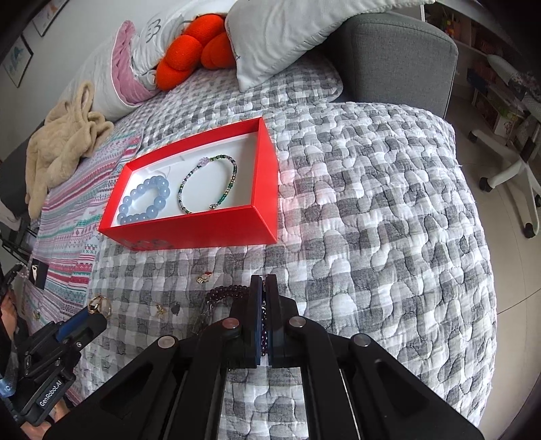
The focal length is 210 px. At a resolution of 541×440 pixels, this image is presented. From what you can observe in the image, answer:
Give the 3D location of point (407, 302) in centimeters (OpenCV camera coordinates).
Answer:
(10.2, 5.3, 11.6)

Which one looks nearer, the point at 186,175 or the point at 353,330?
the point at 353,330

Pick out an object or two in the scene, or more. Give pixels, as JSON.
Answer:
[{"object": "beige blanket", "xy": [64, 149]}, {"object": "dark red bead bracelet", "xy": [222, 293]}, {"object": "thin green bead bracelet", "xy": [209, 184]}, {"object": "blue bead bracelet", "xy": [146, 199]}]

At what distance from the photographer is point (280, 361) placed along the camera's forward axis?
6.6cm

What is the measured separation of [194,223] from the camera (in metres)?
0.14

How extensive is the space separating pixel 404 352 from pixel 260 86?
44.0 cm

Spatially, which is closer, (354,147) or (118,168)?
(354,147)

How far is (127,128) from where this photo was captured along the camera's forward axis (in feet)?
1.79

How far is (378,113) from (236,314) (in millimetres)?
268

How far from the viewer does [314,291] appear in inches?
5.58

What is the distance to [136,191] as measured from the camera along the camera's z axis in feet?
0.66

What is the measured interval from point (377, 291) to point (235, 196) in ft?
0.41

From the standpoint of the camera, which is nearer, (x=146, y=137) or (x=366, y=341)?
(x=366, y=341)

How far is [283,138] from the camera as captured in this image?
0.733 feet

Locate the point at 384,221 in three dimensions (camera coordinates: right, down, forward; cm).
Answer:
(9.8, -0.6, 14.9)

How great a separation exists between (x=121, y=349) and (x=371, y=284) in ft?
0.82

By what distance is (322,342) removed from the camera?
65 millimetres

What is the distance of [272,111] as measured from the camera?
0.27 metres
